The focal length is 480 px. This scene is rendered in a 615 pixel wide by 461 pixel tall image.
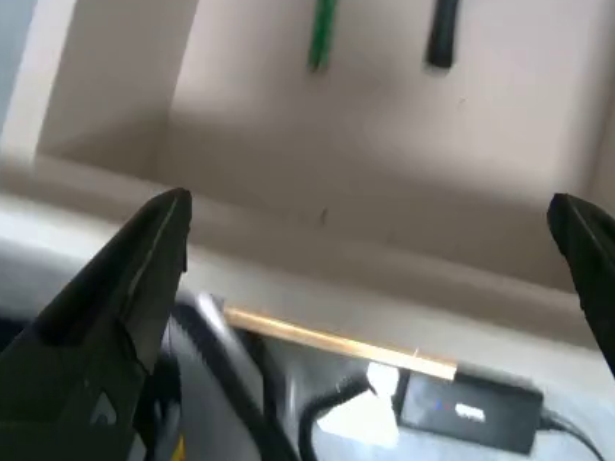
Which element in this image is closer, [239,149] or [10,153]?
[10,153]

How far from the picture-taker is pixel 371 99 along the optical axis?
326mm

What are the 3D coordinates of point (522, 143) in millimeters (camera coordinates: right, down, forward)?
(149, -61, 318)

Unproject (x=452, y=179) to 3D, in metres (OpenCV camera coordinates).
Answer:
(0.101, -0.036, 0.325)

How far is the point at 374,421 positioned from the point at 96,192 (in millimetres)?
588

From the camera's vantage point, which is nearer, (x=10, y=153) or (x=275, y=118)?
(x=10, y=153)

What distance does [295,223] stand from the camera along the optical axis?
335mm

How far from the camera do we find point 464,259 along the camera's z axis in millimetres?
326

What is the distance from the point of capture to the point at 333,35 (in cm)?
32.7

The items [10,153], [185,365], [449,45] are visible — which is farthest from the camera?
[185,365]

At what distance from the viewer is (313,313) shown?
19.0cm

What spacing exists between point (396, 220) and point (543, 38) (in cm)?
16.1

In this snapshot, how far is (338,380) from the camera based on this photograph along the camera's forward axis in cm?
69.5

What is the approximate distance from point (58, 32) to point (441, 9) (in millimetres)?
233

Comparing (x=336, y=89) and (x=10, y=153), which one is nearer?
(x=10, y=153)

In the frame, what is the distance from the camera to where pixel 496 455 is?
66.6 centimetres

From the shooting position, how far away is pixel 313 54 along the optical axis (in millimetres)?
325

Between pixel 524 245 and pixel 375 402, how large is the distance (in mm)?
440

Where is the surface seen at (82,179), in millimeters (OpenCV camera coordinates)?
(-99, -23, 215)

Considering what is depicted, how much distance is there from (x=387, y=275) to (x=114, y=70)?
0.176m

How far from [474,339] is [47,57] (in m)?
0.213

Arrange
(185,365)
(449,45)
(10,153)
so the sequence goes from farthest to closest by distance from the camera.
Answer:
(185,365)
(449,45)
(10,153)

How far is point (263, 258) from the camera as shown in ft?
0.655
